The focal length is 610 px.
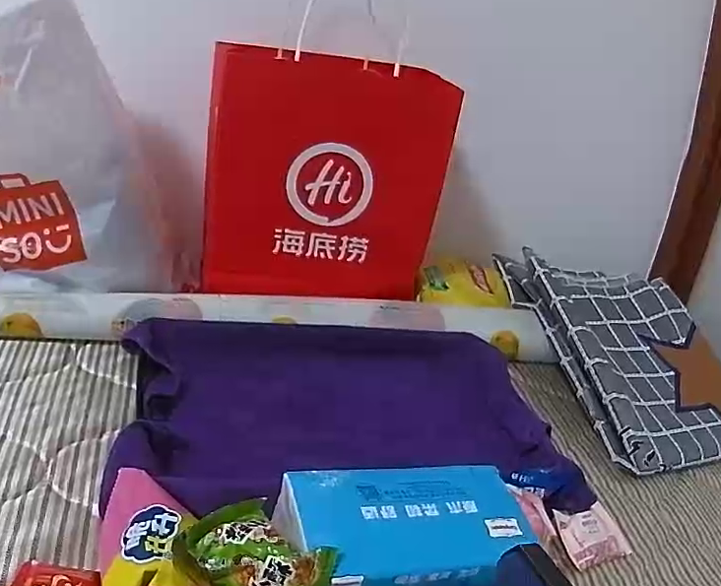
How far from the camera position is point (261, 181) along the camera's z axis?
569mm

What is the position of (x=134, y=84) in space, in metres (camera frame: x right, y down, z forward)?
(-0.235, -0.235, 0.604)

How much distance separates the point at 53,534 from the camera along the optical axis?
1.087ft

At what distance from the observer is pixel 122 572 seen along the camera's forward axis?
0.27 m

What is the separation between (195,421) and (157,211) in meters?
0.23

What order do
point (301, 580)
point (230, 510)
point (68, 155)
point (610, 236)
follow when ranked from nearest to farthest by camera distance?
point (301, 580) → point (230, 510) → point (68, 155) → point (610, 236)

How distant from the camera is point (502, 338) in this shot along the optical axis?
2.130 ft

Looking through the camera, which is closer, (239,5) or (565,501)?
(565,501)

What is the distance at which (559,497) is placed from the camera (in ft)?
1.51

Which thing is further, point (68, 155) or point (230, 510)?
point (68, 155)

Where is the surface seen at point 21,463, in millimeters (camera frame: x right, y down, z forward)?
(-245, 122, 378)

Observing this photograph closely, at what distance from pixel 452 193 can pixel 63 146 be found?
18.66 inches

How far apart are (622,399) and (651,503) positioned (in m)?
0.11

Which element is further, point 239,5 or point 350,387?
point 239,5

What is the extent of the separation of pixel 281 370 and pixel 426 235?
0.21 meters

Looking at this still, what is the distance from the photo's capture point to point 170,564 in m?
0.27

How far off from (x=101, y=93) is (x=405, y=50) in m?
0.35

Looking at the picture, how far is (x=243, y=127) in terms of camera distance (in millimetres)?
539

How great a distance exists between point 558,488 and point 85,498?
35.3cm

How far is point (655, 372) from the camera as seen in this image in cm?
65.9

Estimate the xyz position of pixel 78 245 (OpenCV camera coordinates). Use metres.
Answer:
(-0.252, -0.048, 0.506)

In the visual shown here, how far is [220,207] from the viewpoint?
570 mm

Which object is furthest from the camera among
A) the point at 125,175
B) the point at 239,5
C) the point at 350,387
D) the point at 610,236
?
the point at 610,236
